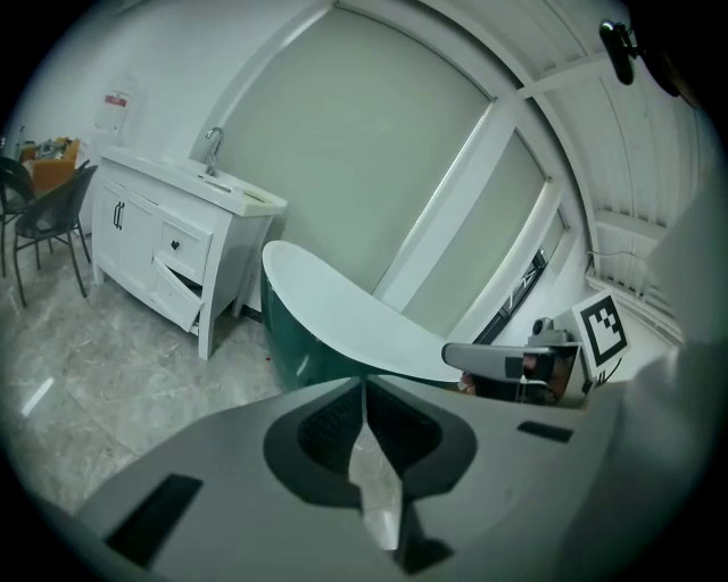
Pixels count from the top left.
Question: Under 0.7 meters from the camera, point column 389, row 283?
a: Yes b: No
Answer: b

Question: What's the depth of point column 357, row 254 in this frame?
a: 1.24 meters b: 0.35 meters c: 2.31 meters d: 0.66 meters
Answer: a

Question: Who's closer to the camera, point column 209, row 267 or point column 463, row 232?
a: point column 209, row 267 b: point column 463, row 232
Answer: a

